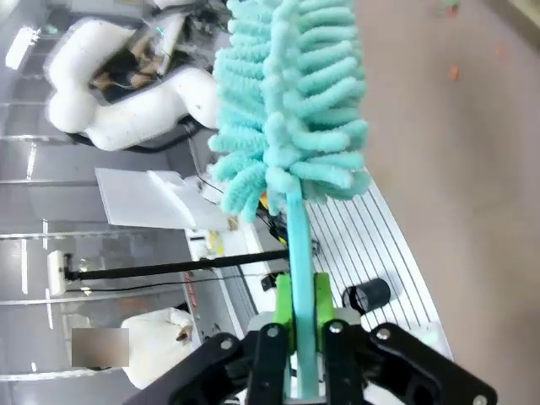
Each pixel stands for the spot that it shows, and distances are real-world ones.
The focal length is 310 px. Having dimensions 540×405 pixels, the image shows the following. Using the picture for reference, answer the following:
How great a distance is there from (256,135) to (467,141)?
418 mm

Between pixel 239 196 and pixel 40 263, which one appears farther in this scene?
pixel 40 263

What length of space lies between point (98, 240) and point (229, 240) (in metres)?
2.18

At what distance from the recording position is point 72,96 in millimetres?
555

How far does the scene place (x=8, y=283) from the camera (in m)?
2.00

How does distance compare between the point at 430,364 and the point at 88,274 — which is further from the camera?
the point at 88,274

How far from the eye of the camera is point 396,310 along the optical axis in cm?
64.6

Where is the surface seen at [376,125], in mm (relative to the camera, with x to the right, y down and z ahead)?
(215, -161, 541)

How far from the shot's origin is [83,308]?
2295 mm

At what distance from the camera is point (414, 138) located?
47.7cm

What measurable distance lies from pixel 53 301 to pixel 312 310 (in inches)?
112.92

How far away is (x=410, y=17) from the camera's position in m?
0.43

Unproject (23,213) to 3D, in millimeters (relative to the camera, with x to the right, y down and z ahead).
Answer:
(-2390, 35, 2393)

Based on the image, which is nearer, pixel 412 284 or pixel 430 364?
pixel 430 364

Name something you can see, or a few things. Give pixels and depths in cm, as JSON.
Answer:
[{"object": "duster", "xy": [291, 110], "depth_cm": 12.4}]

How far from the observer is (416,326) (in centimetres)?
59.5

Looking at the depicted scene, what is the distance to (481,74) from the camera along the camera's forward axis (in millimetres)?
352

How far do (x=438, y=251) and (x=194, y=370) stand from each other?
0.48m
